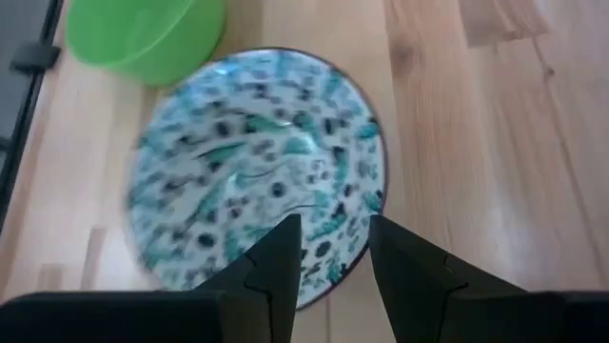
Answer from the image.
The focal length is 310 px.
As the frame is displayed, does the plain green bowl at x=143, y=38 sit down or up from the patterned bowl at x=261, y=149?
A: down B: up
=> B
which direction should the gripper slide sideways so it gets closer to the patterned bowl at x=261, y=149?
A: right B: left
=> B
Would shifting the plain green bowl at x=143, y=38 to the right be the way to align it with the stationary gripper?
A: Yes B: No
=> A
When the plain green bowl at x=143, y=38 is the comparison point, does the patterned bowl at x=261, y=149 sit closer to the camera or farther from it?
A: closer B: farther
=> A
